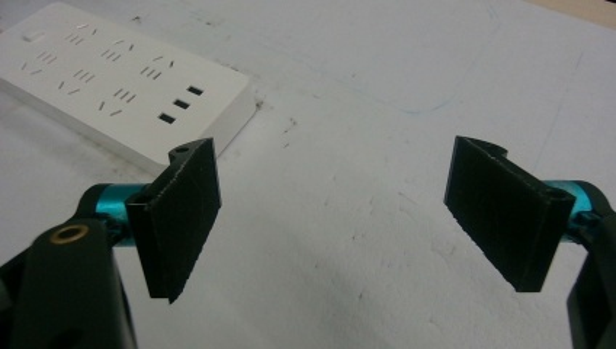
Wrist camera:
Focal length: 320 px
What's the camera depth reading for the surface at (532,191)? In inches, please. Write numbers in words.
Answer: three inches
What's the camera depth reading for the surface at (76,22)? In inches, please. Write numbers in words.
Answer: ten inches
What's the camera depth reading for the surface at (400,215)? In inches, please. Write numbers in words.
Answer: eight inches
